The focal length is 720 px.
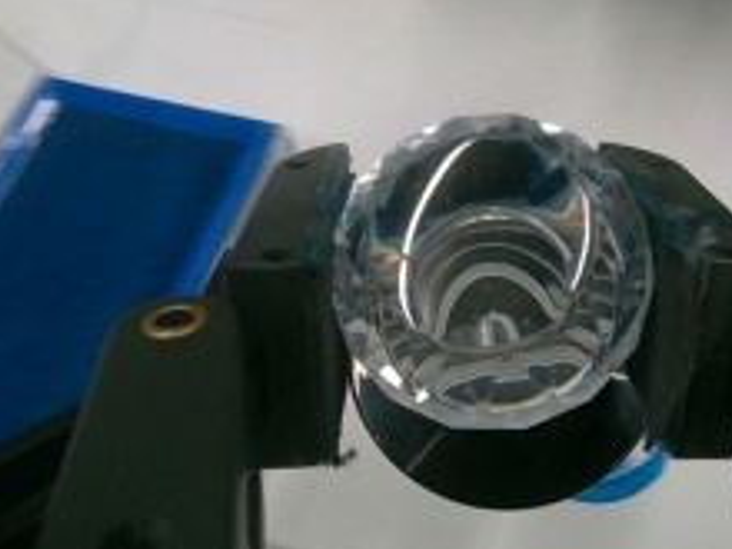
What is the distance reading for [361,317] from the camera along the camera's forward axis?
0.092 m

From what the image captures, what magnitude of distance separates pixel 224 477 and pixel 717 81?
0.704 feet

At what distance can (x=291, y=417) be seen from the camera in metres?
0.088

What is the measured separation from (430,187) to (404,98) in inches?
5.56

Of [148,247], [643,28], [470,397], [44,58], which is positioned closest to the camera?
[470,397]

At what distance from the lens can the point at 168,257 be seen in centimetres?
20.5

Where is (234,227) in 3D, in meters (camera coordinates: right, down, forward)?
(-0.036, -0.013, 0.207)

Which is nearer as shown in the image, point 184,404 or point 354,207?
point 184,404

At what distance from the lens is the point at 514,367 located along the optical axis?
90 millimetres

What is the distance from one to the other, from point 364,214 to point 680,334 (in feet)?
0.143

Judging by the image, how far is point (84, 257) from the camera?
0.688ft

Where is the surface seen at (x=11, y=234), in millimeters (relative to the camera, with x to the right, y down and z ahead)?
(-101, -12, 217)

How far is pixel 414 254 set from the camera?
3.90 inches

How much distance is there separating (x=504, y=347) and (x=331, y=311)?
0.074 feet

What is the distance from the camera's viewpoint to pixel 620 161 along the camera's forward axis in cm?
10.4

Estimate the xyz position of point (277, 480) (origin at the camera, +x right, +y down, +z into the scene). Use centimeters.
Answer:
(-2.2, 5.2, 18.8)

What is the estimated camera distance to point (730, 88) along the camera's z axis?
21.5 cm

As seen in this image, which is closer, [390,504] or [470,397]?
[470,397]

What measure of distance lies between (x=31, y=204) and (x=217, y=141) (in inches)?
2.25

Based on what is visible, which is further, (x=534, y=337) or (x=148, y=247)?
(x=148, y=247)

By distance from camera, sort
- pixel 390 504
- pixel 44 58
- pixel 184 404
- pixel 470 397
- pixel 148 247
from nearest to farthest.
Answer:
pixel 184 404 → pixel 470 397 → pixel 390 504 → pixel 148 247 → pixel 44 58

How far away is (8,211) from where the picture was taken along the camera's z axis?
0.221 meters
